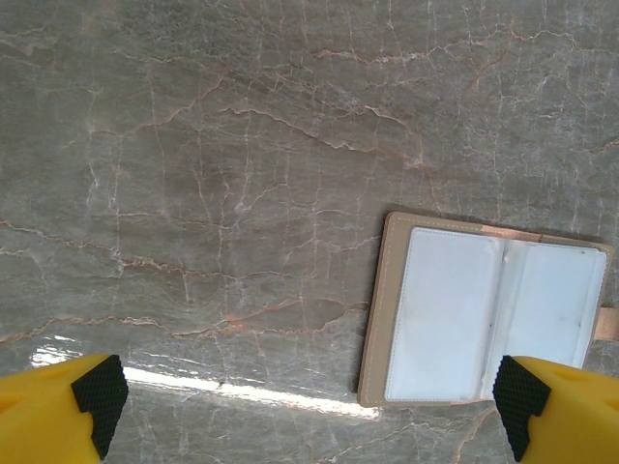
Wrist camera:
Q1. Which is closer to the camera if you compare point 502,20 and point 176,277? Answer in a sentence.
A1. Point 176,277 sits closer.

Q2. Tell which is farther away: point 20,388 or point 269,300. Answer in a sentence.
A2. It would be point 269,300.

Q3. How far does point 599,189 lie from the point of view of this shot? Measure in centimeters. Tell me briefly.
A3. Approximately 23.4 centimeters.

